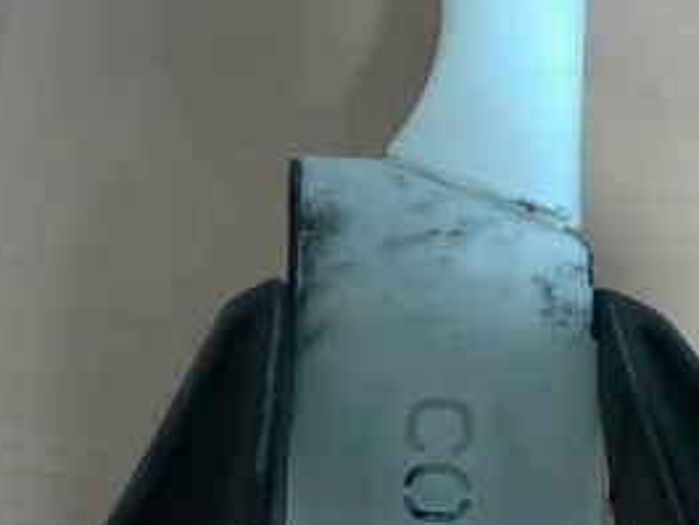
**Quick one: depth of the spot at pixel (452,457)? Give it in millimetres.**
118

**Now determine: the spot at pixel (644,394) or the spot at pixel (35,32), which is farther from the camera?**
spot at pixel (35,32)

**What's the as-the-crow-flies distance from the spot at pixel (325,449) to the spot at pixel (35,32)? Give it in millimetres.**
112

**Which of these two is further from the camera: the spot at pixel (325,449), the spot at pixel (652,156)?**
spot at pixel (652,156)

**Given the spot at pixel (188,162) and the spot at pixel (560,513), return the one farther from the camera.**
spot at pixel (188,162)

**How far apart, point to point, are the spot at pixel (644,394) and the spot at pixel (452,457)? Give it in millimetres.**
28

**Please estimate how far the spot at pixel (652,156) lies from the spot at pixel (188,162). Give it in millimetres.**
92

